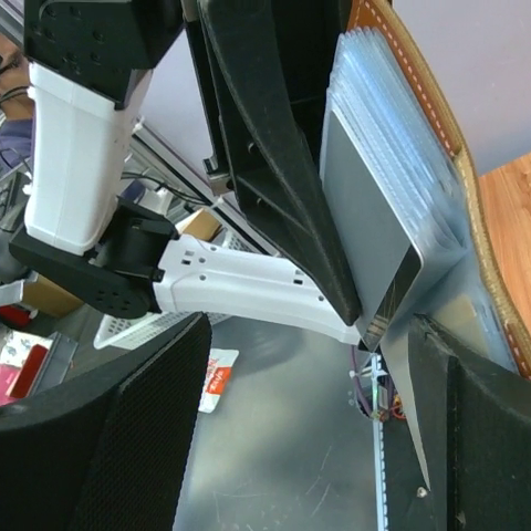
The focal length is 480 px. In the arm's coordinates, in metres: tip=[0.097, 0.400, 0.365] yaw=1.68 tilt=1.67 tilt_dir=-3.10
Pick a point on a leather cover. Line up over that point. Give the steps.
Leather cover: at (530, 362)
Going straight down, the gripper lands: right of the picture
Error right in the picture: about 0.058 m (as if seen from straight overhead; perspective puts the point's pixel left of the landing spot)
Error up in the picture: about -0.032 m
Picture right, in the arm's axes = (cos(yaw), sin(yaw)) = (cos(1.68), sin(1.68)) = (-0.109, 0.994)
Picture up, in the arm's axes = (-sin(yaw), cos(yaw)) = (-0.994, -0.109)
Move = error right * picture right + error up * picture up = 0.058 * (-0.109, 0.994) + (-0.032) * (-0.994, -0.109) = (0.025, 0.061) m
Target = tip + move = (0.097, 0.400) + (0.025, 0.061) = (0.122, 0.461) m
Distance to move = sqrt(0.025^2 + 0.061^2) = 0.066 m
Lined up to begin with (within 0.02 m)? 0.066 >= 0.02, so no
